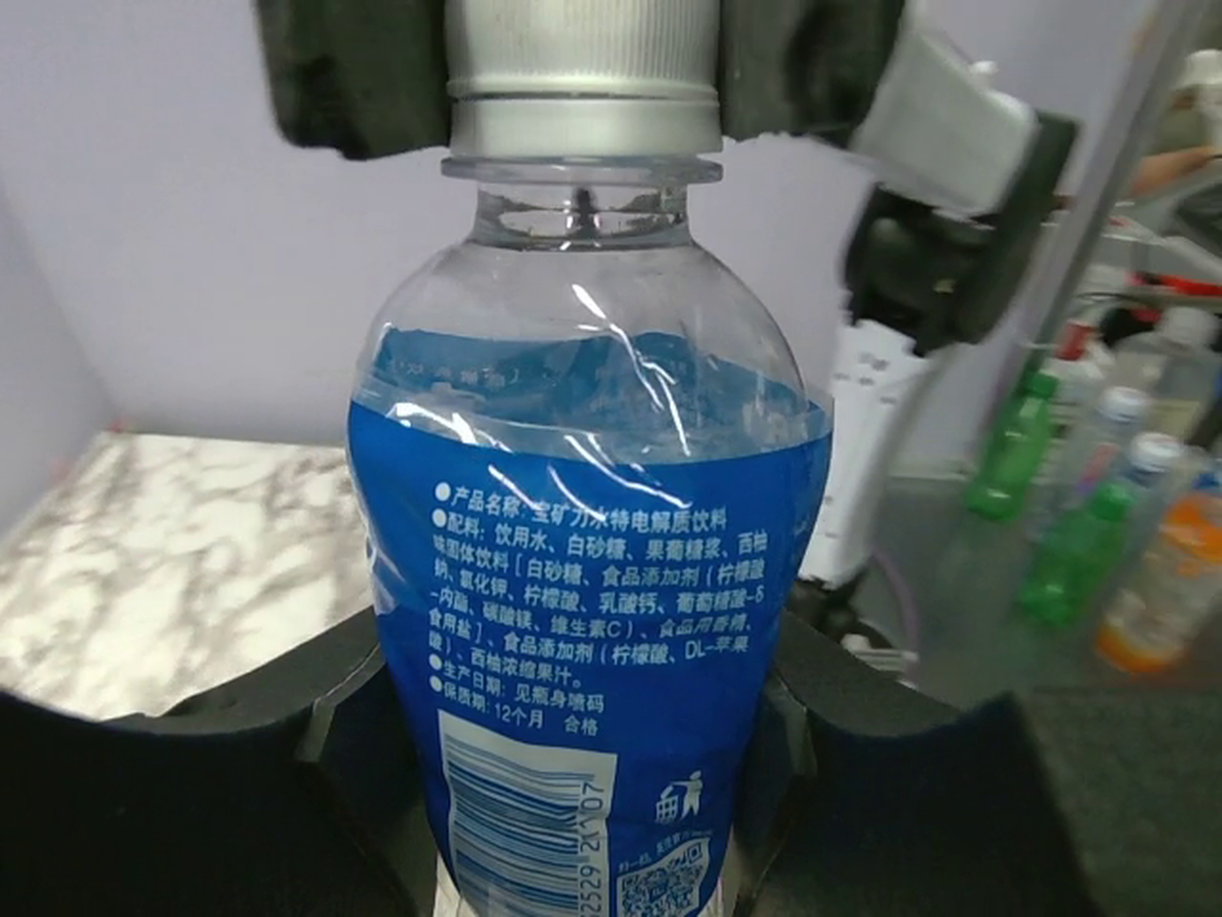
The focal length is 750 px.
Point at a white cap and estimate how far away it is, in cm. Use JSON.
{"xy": [554, 77], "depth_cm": 7.1}
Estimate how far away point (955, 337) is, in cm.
43.2
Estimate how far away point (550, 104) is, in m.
0.073
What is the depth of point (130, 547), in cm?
75.6
